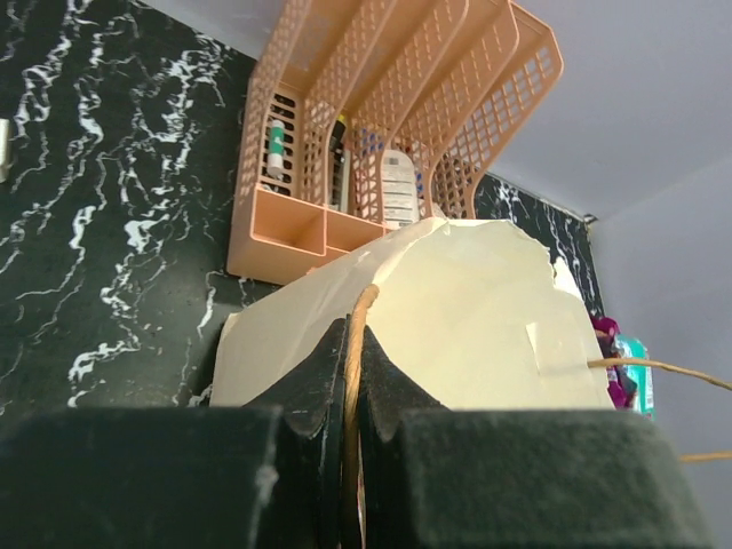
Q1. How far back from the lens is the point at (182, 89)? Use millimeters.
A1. Maybe 581 mm.

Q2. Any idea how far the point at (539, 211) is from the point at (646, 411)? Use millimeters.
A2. roughly 434 mm

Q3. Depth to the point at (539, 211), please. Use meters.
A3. Roughly 0.914 m.

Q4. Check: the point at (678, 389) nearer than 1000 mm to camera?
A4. Yes

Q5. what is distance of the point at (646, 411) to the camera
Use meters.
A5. Approximately 0.631 m.

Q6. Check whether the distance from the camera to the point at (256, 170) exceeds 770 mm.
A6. No

